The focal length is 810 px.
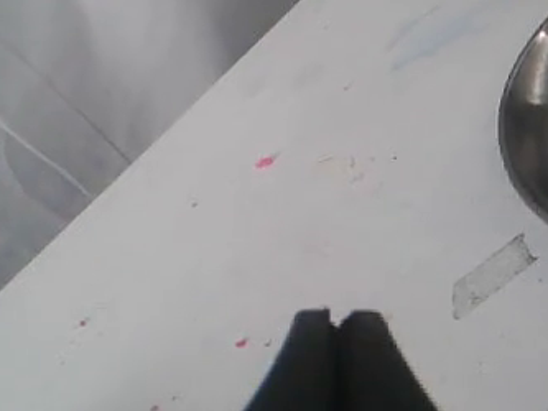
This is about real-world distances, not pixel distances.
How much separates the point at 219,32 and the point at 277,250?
337 millimetres

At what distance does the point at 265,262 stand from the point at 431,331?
14.1 cm

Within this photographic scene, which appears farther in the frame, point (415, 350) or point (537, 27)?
point (537, 27)

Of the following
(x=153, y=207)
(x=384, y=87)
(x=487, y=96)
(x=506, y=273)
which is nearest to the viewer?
(x=506, y=273)

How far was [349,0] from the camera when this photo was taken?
2.262 feet

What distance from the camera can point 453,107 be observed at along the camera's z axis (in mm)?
515

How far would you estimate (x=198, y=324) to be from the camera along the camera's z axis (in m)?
0.511

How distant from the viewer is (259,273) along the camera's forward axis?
20.12 inches

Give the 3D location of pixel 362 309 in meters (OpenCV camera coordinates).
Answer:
(0.048, 0.056, 0.438)

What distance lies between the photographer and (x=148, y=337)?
530 mm

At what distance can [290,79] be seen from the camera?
0.653 meters

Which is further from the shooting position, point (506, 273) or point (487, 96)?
point (487, 96)

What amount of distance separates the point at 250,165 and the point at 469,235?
0.212 metres

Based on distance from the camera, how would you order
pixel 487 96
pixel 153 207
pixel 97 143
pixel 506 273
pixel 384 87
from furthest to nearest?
pixel 97 143
pixel 153 207
pixel 384 87
pixel 487 96
pixel 506 273

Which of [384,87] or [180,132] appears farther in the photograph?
[180,132]

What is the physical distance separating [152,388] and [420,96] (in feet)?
0.833

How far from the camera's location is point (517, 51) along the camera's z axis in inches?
20.33

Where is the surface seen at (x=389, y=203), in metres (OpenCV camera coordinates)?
(0.070, -0.001, 0.487)

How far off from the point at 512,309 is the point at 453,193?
96 millimetres

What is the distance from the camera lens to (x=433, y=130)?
509 millimetres

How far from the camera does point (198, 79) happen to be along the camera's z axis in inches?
31.19

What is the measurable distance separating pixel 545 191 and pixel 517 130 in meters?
0.047

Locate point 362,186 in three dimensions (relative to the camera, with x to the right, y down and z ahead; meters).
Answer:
(0.056, -0.012, 0.510)
